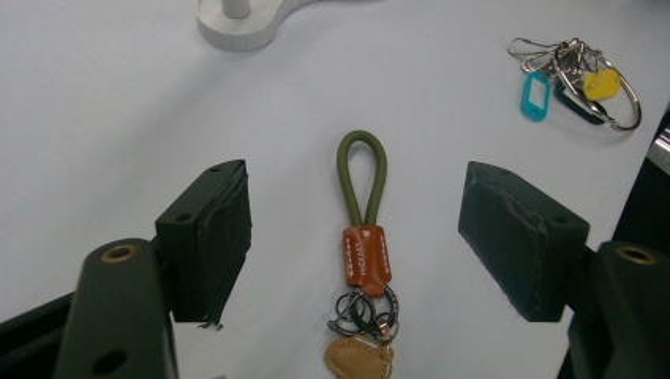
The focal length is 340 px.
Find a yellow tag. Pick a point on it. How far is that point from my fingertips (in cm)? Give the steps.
Where the fingertips would meet: pixel (350, 174), depth ≈ 10.8 cm
Yellow tag: pixel (601, 81), depth ≈ 27.1 cm
Ahead = object depth - fingertip depth = 27.1 - 10.8 = 16.3 cm
Right of the fingertips ≈ 20.8 cm
Down from the fingertips ≈ -8.2 cm
Straight-line distance = √(ahead² + right² + down²) = √(16.3² + 20.8² + (-8.2)²) = 27.7 cm
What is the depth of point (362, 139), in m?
0.227
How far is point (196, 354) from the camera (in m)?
0.174
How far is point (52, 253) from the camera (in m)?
0.183
